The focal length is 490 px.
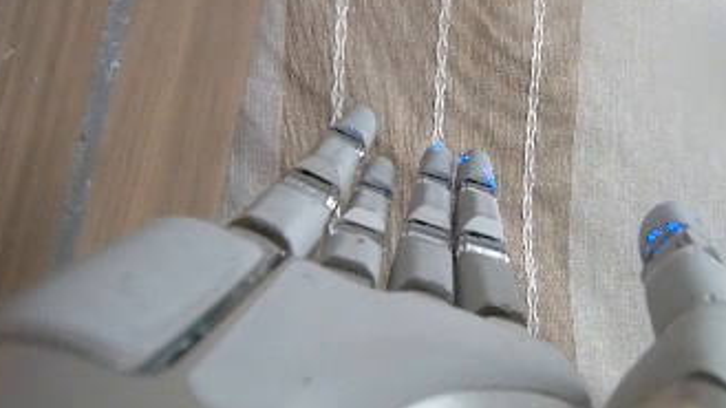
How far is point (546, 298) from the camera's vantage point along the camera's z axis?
1.718ft

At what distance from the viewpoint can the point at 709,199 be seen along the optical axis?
0.52m

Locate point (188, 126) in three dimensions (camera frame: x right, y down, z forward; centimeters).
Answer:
(-11.4, -5.0, 37.1)

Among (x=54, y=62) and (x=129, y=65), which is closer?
(x=54, y=62)

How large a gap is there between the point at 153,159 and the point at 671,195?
0.52 metres

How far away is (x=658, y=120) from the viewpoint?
0.52m

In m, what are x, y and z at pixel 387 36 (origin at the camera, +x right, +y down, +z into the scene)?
(0.028, -0.161, 0.511)

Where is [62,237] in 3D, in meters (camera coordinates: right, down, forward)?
(-0.122, 0.012, 0.244)

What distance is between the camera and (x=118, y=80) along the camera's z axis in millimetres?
260

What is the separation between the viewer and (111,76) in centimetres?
25.3

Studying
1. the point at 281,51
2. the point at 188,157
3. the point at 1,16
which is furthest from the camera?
the point at 281,51

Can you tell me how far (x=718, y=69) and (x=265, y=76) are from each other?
51.6cm

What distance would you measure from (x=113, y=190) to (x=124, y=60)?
6.0 centimetres

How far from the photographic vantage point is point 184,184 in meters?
0.39

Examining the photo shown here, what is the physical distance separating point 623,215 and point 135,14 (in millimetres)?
493

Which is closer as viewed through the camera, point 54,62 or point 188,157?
point 54,62

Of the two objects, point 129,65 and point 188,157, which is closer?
point 129,65

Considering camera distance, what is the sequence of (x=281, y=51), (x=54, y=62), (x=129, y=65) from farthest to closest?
1. (x=281, y=51)
2. (x=129, y=65)
3. (x=54, y=62)

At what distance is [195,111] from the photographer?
37.6 cm

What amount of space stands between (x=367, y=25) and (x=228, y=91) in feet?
0.51

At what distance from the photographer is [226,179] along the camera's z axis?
501 mm

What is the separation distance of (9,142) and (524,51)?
451mm

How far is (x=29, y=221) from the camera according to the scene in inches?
8.58
